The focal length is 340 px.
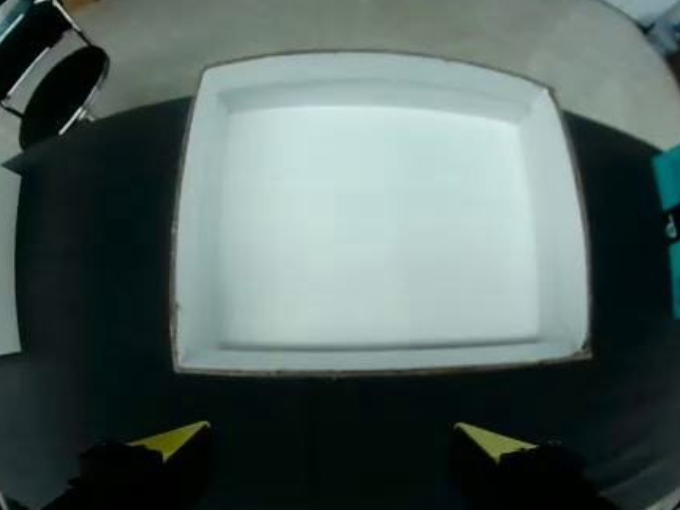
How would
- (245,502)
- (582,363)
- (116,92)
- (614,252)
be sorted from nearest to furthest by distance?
(245,502), (582,363), (614,252), (116,92)

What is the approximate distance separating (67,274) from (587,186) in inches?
28.84

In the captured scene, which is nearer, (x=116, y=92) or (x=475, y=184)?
(x=475, y=184)

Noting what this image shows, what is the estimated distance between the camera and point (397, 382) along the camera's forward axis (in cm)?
33.2

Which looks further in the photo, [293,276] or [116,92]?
[116,92]

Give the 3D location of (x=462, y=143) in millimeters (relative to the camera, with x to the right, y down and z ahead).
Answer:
(148, -140, 375)

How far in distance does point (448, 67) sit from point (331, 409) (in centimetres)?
37.9

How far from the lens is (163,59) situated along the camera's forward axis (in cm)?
67.3

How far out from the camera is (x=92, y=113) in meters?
0.656

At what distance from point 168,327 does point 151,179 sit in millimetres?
185

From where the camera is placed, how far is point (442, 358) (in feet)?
0.876

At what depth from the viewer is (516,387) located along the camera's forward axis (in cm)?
33.1

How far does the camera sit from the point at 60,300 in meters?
0.342

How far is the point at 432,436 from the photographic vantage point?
1.057 ft

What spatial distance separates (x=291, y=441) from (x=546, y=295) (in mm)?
334

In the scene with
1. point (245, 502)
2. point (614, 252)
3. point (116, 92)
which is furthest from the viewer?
point (116, 92)

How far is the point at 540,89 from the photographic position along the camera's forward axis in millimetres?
293

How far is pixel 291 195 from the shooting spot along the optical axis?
361mm

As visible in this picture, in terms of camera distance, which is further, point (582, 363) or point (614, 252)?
point (614, 252)

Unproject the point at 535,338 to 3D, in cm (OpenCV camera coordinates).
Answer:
(23.2, 9.1, 33.9)

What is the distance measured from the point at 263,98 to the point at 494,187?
0.290 m

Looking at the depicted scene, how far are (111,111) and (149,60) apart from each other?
16.7 centimetres

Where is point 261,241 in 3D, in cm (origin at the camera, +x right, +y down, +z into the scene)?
(-8.4, -1.6, 35.3)
